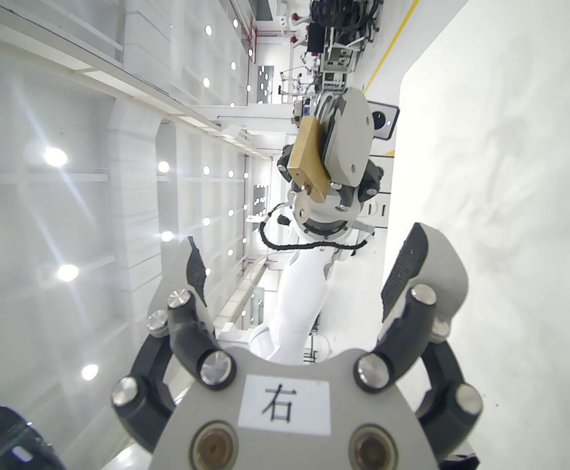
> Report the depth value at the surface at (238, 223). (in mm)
~6539 mm
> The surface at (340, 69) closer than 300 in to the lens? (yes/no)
Yes
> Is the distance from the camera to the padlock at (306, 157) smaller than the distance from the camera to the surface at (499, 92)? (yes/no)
Yes
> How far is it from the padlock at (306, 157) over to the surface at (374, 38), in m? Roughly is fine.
~4.64 m
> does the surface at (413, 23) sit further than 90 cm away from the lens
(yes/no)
Yes
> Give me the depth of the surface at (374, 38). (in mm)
~3396 mm
